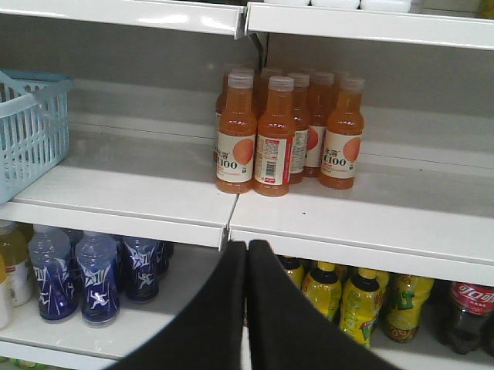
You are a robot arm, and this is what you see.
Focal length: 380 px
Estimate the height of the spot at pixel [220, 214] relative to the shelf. 0.0in
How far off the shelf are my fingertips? 8.9in
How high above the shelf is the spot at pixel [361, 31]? 11.0in
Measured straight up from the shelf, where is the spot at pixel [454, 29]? 11.4in
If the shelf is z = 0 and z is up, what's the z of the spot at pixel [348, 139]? 3.7in
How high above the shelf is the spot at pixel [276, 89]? 7.1in
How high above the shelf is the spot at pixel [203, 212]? 0.0in
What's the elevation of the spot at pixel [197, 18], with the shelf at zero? 11.0in
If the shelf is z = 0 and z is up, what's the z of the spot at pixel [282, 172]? 1.8in
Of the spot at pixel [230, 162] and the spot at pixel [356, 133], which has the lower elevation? the spot at pixel [230, 162]
